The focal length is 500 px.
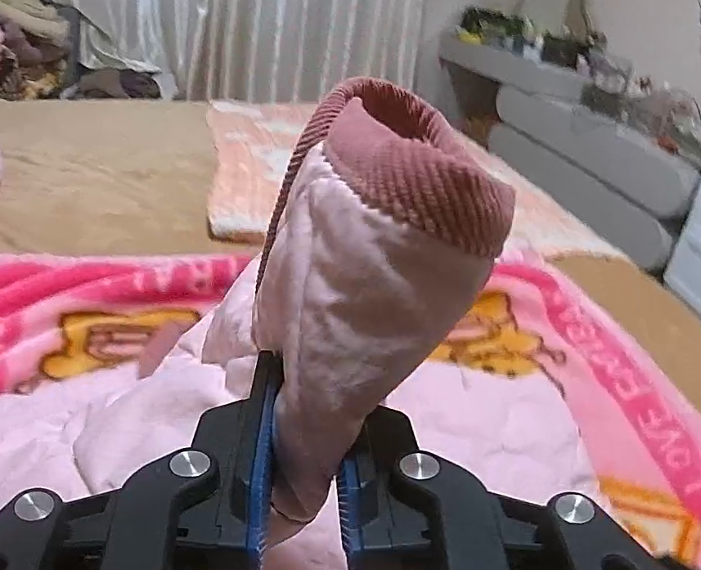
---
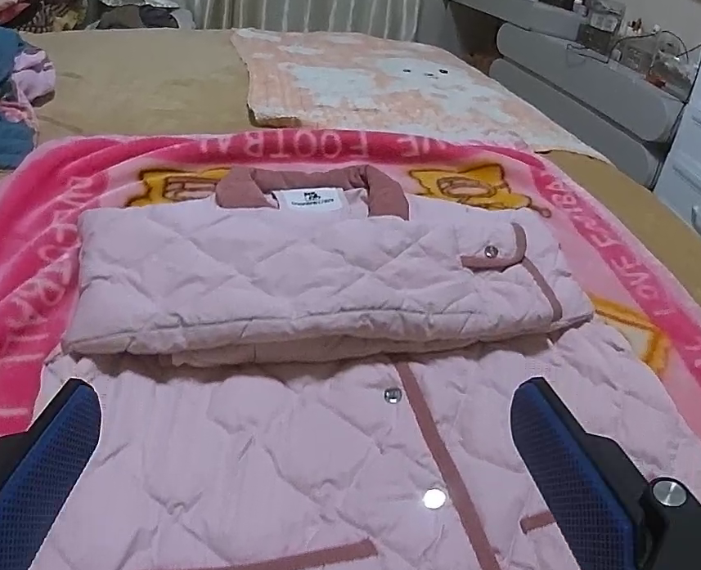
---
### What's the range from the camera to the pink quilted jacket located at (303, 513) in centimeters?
Somewhere near 29 cm.

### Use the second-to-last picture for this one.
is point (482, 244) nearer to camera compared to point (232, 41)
yes

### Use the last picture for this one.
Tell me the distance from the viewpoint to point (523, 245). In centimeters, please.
The camera is 50 cm from point (523, 245).

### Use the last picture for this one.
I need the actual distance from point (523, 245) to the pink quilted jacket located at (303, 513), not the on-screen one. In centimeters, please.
About 35 cm, straight-line.

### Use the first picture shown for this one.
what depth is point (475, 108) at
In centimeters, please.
Somewhere near 274 cm.

